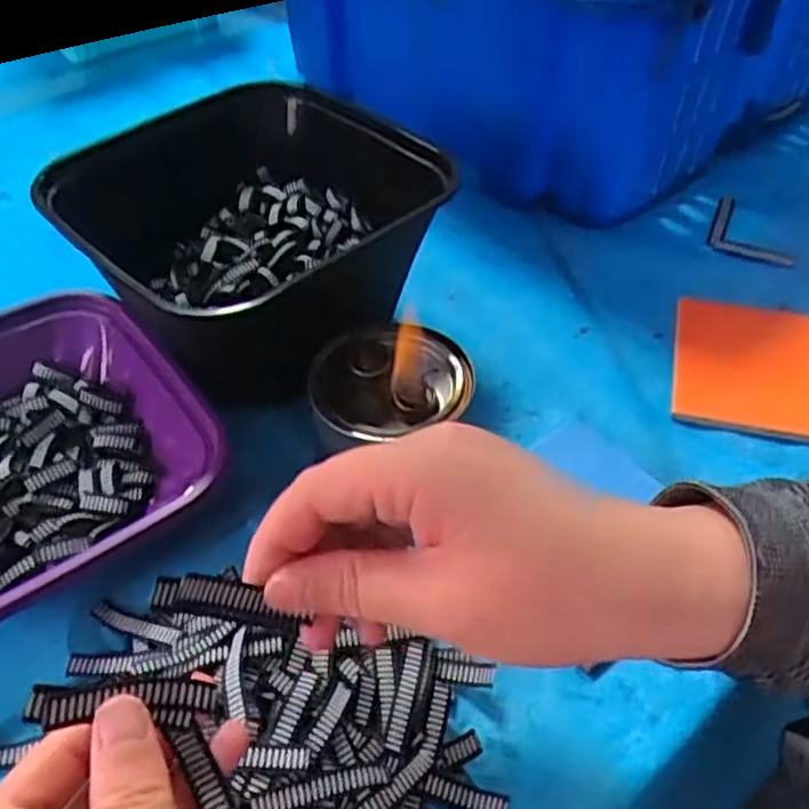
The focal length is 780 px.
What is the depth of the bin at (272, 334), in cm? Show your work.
Edges: (85, 147), (302, 390)
Physical span ≈ 18.9 cm
Span in pixels = √((302 - 85)² + (390 - 147)²) = 326 px
Depth = focal length × physical span / span in pixels = 780 × 18.9 / 326 = 45.2 cm
